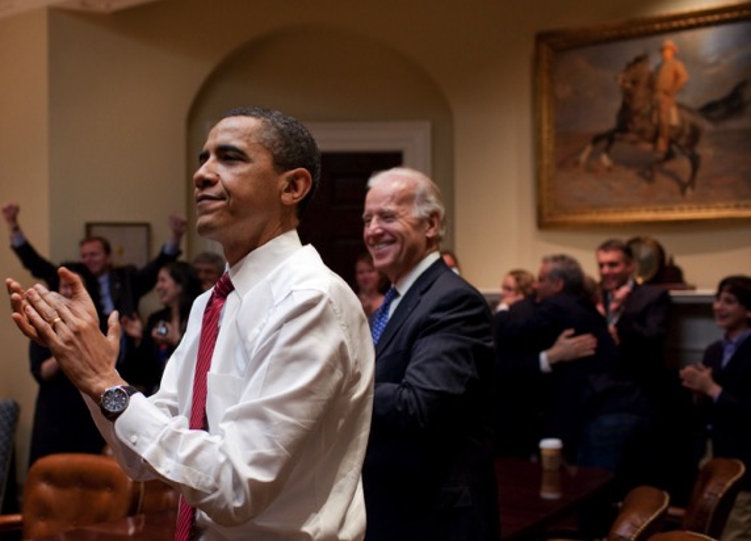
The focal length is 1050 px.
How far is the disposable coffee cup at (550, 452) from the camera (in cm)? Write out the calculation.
Opposite edges: (550, 438), (550, 470)
Physical span ≈ 11.3 cm
Span in pixels = 470 - 438 = 32 px
Depth = focal length * physical span / span in pixels = 1050 * 11.3 / 32 = 370.8 cm
